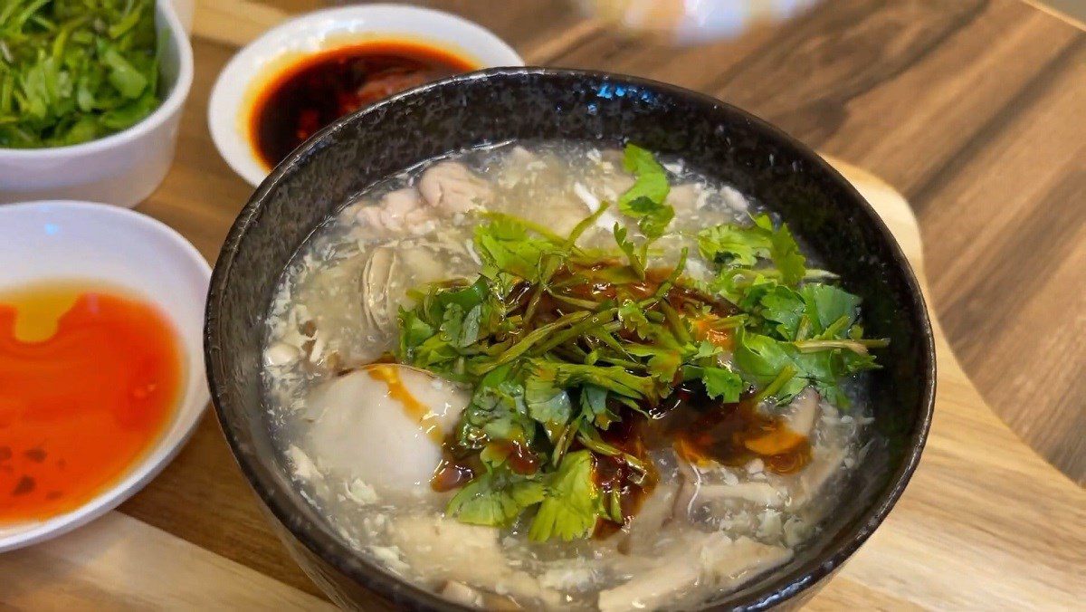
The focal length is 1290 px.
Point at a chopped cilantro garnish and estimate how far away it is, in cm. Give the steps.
Location: (618, 349)
Endpoints: (405, 362), (857, 297)
Span in the image = sqrt((857 - 405)^2 + (362 - 297)^2) = 457 px
True span ≈ 8.8 cm
Depth = focal length * true span / span in the image = 1290 * 8.8 / 457 = 24.8 cm
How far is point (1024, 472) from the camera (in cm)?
29.7
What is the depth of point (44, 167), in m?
0.32
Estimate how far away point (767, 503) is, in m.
0.25
